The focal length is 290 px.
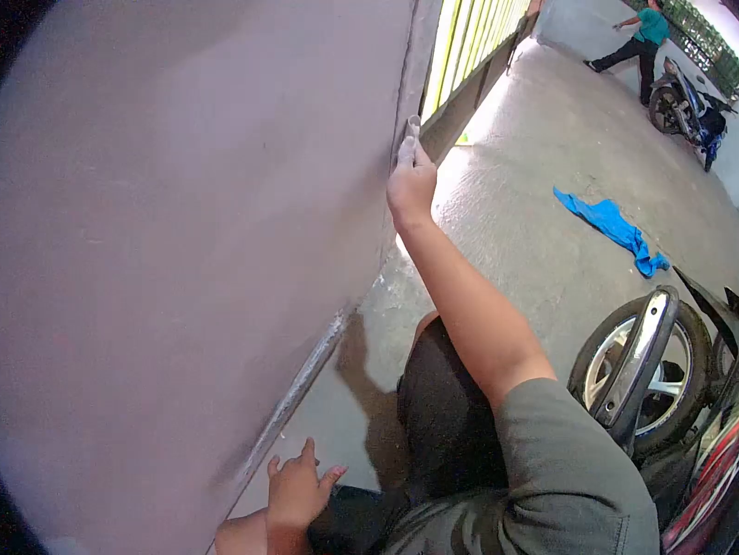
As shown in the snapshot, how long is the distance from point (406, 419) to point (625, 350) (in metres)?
0.507

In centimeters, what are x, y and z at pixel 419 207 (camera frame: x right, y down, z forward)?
(6.2, -8.7, 34.5)

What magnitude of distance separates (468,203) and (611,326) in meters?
0.655

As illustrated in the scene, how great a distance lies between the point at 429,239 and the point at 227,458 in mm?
576

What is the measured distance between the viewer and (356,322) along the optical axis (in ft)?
2.645

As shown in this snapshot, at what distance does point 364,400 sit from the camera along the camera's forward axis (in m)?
0.710

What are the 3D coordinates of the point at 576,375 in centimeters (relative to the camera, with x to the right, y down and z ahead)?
(65.0, 31.2, 68.9)

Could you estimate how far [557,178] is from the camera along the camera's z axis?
99.7 cm

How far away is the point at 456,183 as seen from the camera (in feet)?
3.171

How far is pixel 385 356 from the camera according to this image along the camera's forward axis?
75.7 cm

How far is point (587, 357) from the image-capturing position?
2.217 feet

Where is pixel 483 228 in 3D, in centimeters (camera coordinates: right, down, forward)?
(37.8, -16.4, 89.2)

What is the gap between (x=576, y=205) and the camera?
0.949m

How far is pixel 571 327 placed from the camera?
0.781 meters

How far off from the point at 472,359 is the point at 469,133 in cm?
105.2

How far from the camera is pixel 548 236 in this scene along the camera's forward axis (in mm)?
893

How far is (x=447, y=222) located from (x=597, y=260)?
648 millimetres

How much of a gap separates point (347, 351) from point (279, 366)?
261mm
